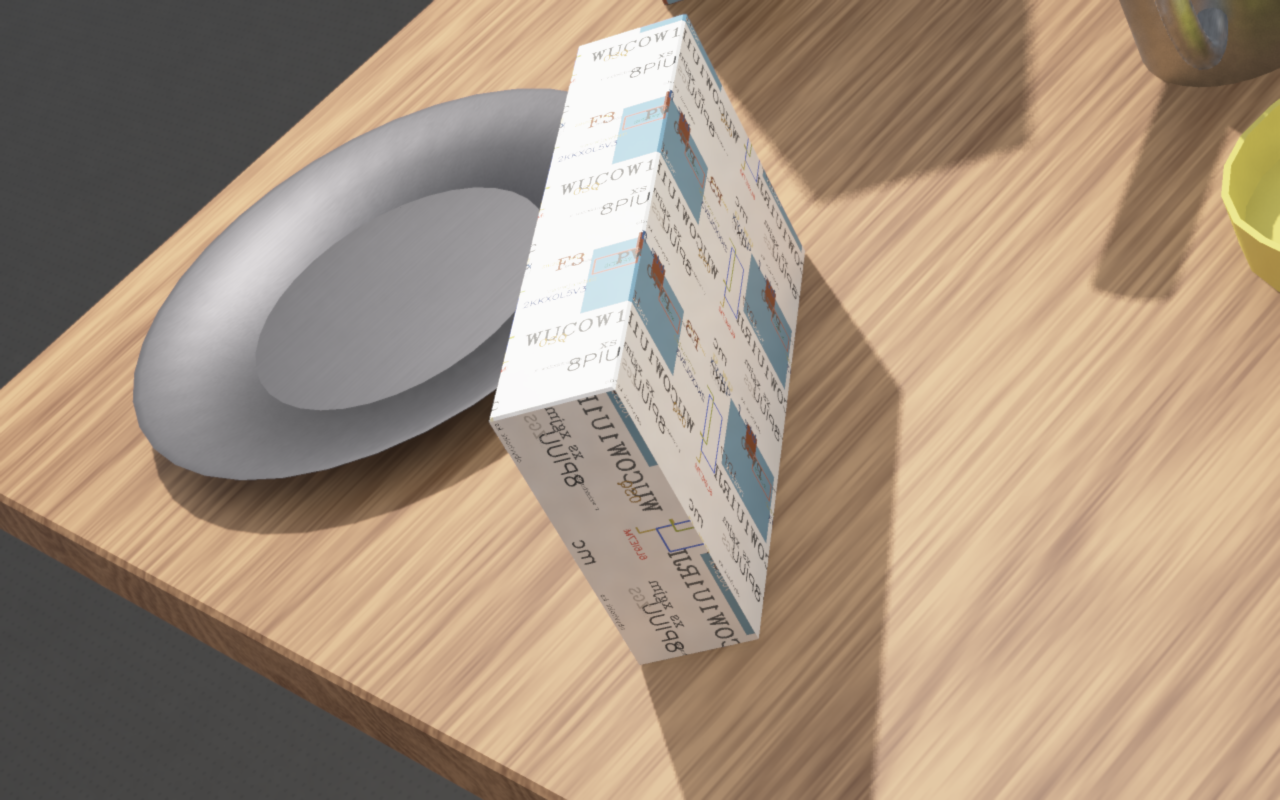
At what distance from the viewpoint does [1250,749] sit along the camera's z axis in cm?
65.6

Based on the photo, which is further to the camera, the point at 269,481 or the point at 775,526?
the point at 269,481

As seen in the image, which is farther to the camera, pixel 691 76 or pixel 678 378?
pixel 691 76

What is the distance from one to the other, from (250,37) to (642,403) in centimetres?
198.8

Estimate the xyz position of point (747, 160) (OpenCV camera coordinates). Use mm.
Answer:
(34, -75, 851)

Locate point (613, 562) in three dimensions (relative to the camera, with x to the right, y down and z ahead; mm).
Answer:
(-7, 44, 744)

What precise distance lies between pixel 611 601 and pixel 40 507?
11.70 inches

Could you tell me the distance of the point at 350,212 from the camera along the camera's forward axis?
101.6cm

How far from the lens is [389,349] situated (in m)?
0.941

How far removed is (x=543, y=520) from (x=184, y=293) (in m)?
0.232

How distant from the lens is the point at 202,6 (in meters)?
2.737

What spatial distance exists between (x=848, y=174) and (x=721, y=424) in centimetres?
16.7

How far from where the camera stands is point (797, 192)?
2.998ft

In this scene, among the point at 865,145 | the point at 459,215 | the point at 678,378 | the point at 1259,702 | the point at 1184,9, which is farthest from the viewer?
the point at 459,215

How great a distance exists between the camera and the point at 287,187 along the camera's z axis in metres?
1.035

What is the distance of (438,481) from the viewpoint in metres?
0.878

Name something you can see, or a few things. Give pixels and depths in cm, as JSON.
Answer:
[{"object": "plate", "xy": [354, 295], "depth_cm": 97.7}]

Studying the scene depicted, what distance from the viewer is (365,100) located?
3.583 feet
